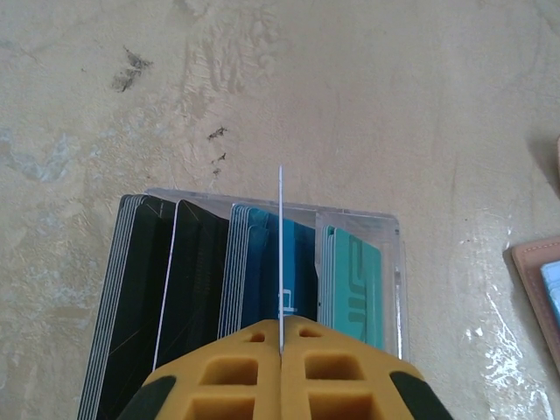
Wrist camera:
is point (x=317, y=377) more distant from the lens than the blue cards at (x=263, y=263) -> Nope.
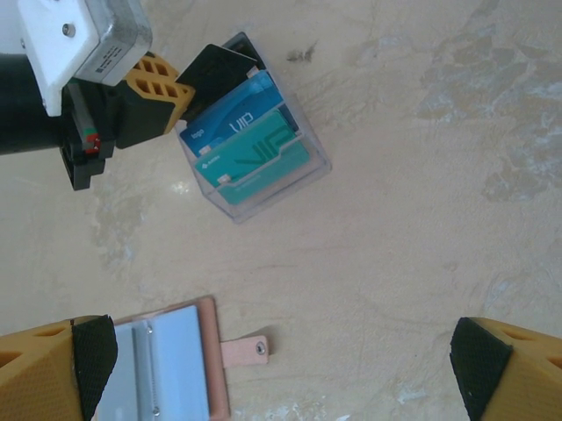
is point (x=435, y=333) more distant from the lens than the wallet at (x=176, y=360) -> Nope.
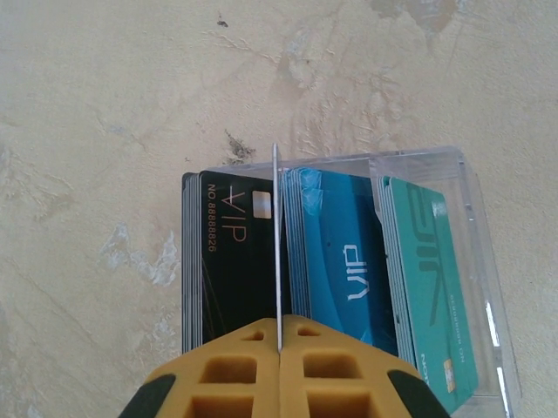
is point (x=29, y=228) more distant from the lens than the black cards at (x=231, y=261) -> Yep.
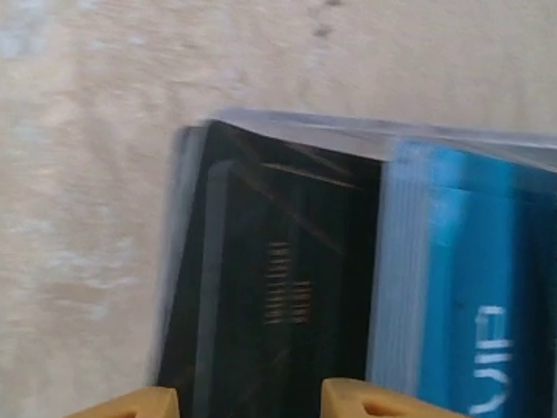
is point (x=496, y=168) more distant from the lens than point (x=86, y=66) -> Nope.
